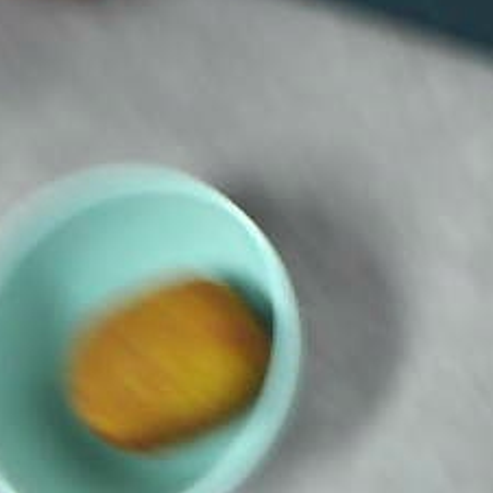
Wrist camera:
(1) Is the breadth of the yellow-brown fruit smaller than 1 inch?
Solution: no
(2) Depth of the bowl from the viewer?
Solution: 13.5 inches
